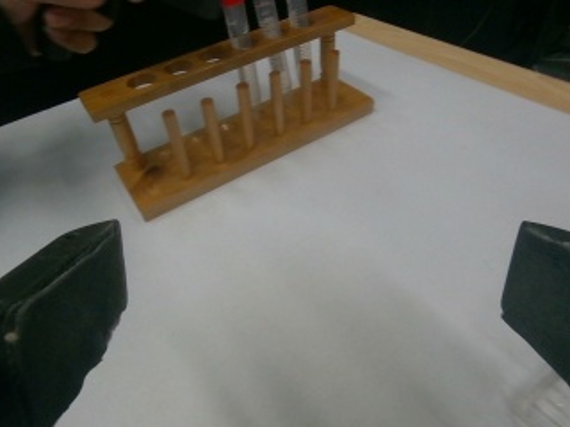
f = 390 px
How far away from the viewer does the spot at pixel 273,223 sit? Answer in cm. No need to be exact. Roughly 29 cm.
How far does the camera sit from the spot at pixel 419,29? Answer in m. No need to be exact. Roughly 1.42 m.
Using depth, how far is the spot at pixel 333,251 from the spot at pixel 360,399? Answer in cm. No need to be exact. Roughly 10 cm.
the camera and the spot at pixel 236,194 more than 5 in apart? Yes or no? Yes.
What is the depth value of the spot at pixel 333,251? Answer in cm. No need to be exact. Roughly 27 cm.
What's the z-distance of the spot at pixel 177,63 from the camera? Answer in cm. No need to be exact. Roughly 30 cm.
